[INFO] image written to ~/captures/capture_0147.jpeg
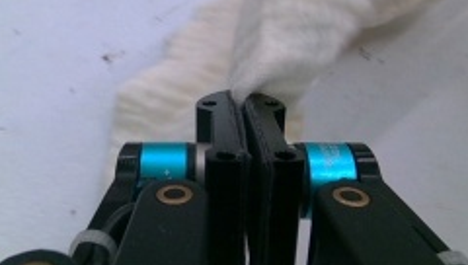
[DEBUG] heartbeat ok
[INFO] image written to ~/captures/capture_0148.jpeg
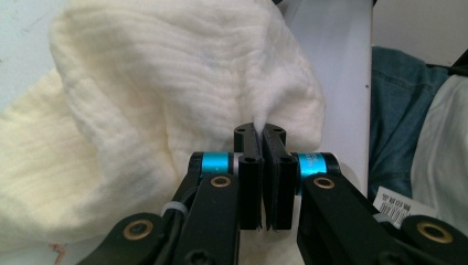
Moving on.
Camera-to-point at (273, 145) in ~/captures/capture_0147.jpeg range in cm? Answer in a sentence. Its depth is about 8.6 cm.
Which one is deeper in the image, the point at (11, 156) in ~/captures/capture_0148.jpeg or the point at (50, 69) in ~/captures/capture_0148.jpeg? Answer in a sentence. The point at (50, 69) in ~/captures/capture_0148.jpeg is further.
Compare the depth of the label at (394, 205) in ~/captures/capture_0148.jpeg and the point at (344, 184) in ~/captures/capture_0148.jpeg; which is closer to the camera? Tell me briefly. Should be the point at (344, 184) in ~/captures/capture_0148.jpeg.
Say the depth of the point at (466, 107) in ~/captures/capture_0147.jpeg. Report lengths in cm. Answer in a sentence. Its depth is about 23.5 cm.
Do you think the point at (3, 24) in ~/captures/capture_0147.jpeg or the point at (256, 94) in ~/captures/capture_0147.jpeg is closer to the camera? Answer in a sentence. The point at (256, 94) in ~/captures/capture_0147.jpeg is closest.
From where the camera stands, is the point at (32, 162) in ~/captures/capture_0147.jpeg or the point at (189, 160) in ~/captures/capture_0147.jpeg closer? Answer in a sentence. The point at (189, 160) in ~/captures/capture_0147.jpeg is the nearer one.
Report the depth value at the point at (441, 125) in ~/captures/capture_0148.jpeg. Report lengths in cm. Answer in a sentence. It's roughly 26.0 cm from the lens.
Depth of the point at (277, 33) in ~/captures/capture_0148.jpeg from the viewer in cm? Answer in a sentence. Its depth is about 16.9 cm.
